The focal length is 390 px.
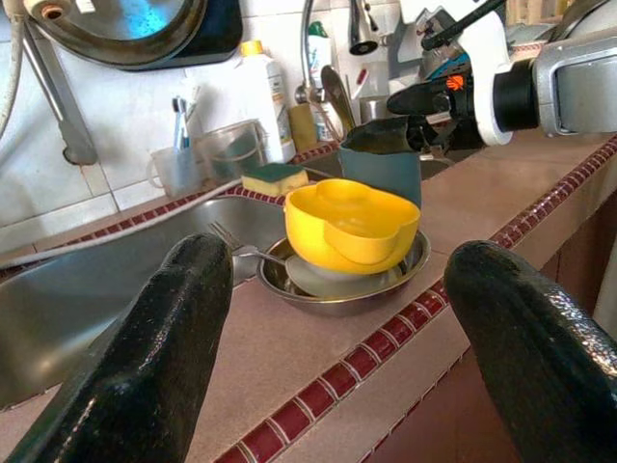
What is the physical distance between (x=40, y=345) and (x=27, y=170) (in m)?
0.258

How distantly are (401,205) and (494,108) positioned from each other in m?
0.106

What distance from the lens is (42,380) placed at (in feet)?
1.686

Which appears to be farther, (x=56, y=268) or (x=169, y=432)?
(x=56, y=268)

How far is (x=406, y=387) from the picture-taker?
0.956 feet

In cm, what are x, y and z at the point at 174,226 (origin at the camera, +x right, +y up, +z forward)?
(-23.0, 0.3, 64.6)

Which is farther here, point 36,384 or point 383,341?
point 36,384

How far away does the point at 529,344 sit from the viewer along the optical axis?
0.069 metres

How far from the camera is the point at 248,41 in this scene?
27.73 inches

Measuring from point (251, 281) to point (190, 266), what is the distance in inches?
11.86

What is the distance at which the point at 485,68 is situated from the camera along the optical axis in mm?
273

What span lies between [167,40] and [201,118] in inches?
6.17

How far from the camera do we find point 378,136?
0.341 m

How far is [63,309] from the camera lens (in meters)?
0.561

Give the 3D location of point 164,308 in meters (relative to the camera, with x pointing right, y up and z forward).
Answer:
(-0.026, -0.014, 0.068)

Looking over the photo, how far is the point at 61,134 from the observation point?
1.785ft

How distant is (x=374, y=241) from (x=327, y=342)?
0.272 ft

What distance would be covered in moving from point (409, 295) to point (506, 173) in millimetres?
313

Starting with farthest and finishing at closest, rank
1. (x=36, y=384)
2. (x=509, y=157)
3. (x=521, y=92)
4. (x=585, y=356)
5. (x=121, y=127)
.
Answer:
(x=121, y=127) > (x=509, y=157) > (x=36, y=384) > (x=521, y=92) > (x=585, y=356)

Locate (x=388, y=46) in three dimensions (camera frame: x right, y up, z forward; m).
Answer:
(0.189, 0.447, 0.959)

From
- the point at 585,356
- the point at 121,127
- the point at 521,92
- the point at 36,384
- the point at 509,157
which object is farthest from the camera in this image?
the point at 121,127

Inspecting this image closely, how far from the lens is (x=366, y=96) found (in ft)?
3.154
